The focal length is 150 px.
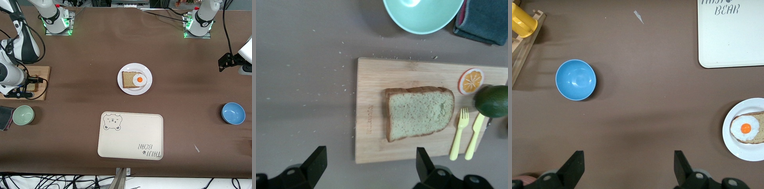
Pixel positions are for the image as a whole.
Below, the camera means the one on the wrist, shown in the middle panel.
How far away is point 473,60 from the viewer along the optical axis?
315mm

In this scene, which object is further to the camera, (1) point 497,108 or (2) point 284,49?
(1) point 497,108

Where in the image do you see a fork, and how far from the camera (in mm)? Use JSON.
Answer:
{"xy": [458, 133], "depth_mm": 365}

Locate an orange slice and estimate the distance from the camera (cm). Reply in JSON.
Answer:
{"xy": [471, 81], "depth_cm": 31.1}

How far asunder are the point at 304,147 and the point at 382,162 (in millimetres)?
186

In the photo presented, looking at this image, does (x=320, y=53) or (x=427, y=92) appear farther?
(x=427, y=92)

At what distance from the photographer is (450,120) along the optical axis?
35.2 centimetres

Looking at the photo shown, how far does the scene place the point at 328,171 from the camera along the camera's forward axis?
1.175ft

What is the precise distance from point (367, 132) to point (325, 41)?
0.190 metres

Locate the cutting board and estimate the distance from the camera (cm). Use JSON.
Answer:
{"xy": [370, 114], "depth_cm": 30.0}

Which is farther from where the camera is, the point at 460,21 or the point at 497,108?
the point at 497,108

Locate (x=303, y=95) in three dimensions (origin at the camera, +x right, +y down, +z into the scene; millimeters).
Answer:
(-142, 0, 272)

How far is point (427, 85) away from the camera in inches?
11.86

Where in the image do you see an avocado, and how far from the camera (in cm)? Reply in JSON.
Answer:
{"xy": [492, 101], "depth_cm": 28.9}

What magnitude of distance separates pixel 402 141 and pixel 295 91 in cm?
24.2

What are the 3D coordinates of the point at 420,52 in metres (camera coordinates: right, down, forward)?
(0.070, -0.079, 0.286)

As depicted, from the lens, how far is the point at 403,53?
0.280 m

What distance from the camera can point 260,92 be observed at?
0.256m

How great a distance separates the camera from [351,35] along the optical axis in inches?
9.80

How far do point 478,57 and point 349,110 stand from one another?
287 millimetres

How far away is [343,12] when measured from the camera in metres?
0.234
